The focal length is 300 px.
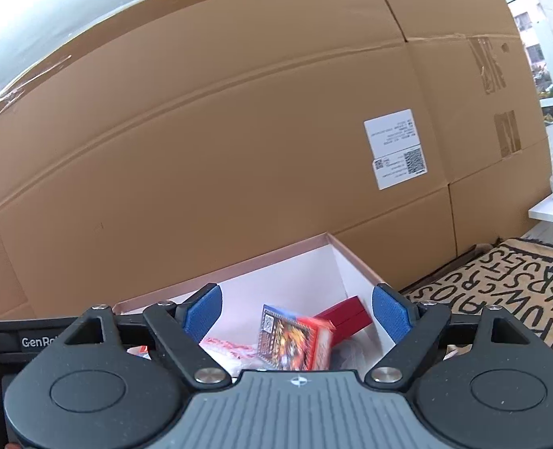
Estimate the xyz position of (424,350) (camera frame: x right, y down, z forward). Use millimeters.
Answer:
(35, 31, 62)

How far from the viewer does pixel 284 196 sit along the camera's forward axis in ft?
1.179

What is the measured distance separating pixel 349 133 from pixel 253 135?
118 mm

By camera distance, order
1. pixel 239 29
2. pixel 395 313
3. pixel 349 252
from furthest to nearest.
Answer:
pixel 239 29 → pixel 349 252 → pixel 395 313

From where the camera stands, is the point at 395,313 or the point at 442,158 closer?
the point at 395,313

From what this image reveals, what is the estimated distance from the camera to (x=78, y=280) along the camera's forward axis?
351 millimetres

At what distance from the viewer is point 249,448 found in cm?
3.9

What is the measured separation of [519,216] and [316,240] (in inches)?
16.00

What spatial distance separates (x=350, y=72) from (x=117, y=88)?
0.969 feet

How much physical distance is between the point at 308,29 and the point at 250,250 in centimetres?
29.0

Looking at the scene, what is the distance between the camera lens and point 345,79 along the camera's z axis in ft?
1.105

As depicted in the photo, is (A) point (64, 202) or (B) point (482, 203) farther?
(B) point (482, 203)

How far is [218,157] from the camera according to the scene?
34.1 centimetres

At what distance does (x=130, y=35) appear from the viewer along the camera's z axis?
0.299m

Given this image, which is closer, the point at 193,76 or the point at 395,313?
the point at 395,313

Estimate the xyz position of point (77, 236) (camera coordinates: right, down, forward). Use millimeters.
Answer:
(-268, 18, 339)

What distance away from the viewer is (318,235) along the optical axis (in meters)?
0.367

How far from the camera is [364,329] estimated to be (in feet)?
0.946

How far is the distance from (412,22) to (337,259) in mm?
358

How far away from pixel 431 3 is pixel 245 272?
0.490m

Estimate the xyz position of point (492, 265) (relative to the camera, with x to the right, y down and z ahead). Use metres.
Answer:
(0.304, 0.061, 0.344)

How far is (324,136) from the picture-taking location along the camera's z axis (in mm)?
349

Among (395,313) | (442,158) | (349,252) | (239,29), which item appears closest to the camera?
(395,313)
